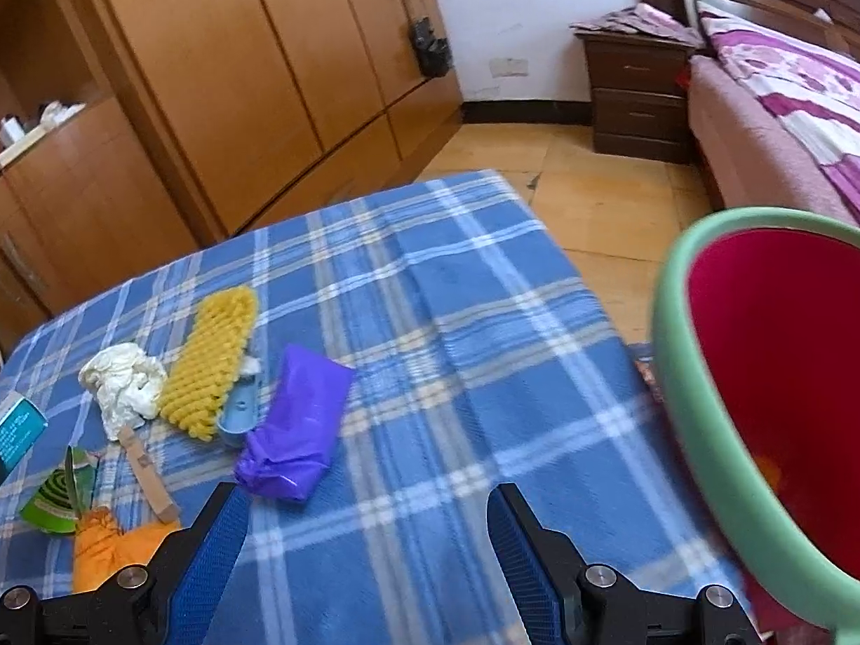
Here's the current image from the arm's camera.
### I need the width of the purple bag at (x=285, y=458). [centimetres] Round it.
I'd estimate 3 cm.

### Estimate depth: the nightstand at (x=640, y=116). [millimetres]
Estimated at 1174 mm.

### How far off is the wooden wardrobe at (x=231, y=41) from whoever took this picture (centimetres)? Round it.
Looks like 69 cm.

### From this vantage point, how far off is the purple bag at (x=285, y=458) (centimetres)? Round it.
Depth: 16 cm.

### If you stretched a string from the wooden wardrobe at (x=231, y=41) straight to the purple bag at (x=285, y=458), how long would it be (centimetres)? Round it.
Looks like 95 cm.

